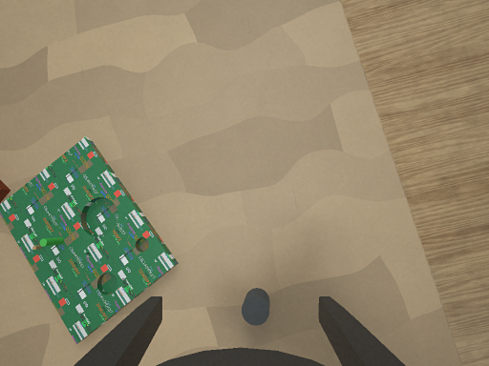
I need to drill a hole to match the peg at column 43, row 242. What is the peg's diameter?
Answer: 8 mm
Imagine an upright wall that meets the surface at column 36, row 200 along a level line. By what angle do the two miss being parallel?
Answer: 90 degrees
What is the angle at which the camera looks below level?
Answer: 80 degrees
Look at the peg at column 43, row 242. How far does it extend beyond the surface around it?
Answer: 23 mm
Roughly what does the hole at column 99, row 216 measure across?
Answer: 43 mm
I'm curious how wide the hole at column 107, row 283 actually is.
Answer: 23 mm
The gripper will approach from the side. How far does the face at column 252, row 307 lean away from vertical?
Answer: 90 degrees
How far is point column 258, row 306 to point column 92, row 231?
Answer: 201 mm
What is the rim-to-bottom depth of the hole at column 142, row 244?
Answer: 8 mm
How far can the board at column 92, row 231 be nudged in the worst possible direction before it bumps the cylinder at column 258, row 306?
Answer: 79 mm
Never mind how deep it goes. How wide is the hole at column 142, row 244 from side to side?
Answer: 15 mm
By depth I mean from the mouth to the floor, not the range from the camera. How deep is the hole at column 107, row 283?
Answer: 7 mm
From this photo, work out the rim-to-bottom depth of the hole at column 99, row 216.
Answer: 9 mm
